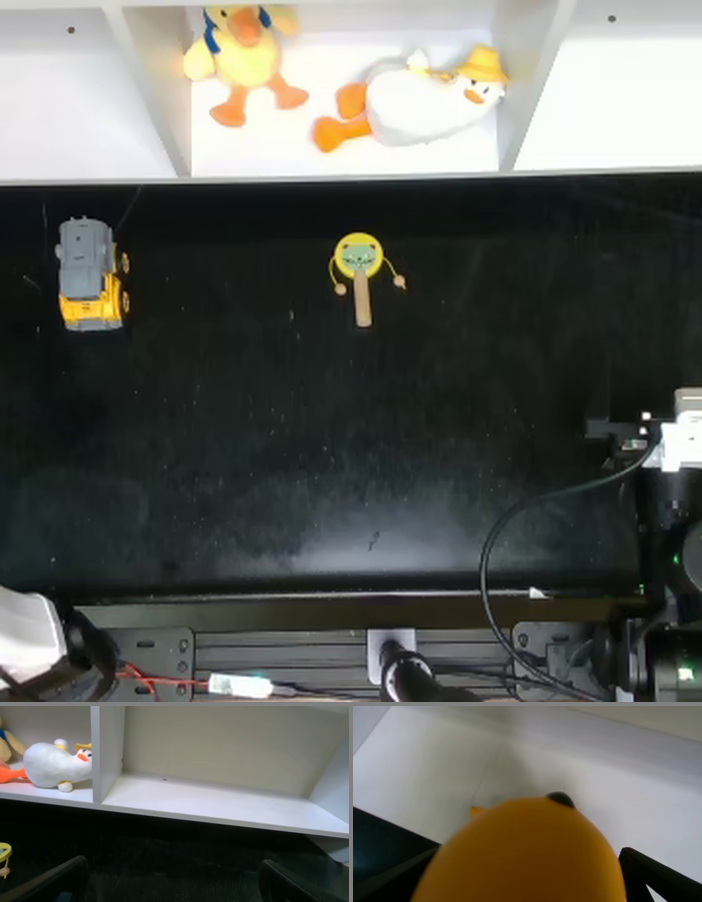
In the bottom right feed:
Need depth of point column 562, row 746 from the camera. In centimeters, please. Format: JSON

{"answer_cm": 20.0}

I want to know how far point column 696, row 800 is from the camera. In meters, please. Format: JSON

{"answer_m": 0.171}

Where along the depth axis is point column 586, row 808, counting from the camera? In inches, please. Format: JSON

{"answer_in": 6.9}

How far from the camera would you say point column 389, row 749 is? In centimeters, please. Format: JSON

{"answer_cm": 21.0}

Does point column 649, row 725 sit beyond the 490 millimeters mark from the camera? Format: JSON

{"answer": false}

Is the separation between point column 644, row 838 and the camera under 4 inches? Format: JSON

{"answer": false}

